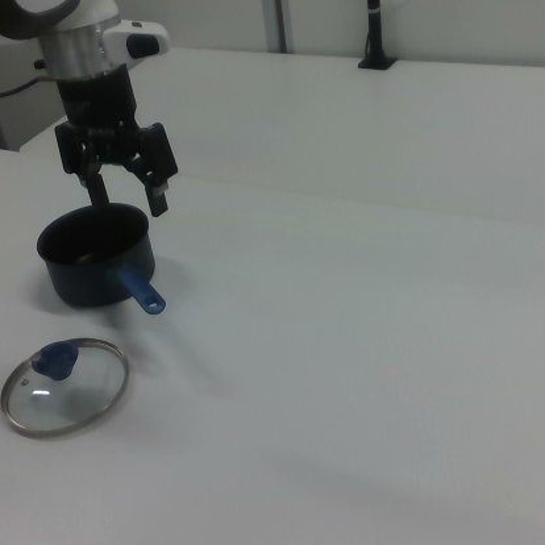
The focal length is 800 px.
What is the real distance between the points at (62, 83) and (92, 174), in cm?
12.1
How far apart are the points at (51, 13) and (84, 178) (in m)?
0.23
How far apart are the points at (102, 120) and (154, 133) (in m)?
0.06
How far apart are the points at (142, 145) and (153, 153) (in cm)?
1.4
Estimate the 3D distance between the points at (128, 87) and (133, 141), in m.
0.06
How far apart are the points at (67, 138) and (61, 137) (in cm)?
0.8
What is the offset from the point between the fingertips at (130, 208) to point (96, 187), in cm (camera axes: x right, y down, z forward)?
-4.2, -2.5, 1.2
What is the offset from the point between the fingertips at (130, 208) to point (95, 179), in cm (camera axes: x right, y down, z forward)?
-4.3, -3.4, 0.9
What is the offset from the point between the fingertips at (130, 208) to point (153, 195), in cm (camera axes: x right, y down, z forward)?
3.2, -1.3, -4.4
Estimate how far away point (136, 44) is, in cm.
80.9
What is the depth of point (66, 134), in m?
0.90
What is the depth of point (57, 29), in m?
0.80
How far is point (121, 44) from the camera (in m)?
0.80
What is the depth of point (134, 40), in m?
0.81
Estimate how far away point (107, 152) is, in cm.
86.0
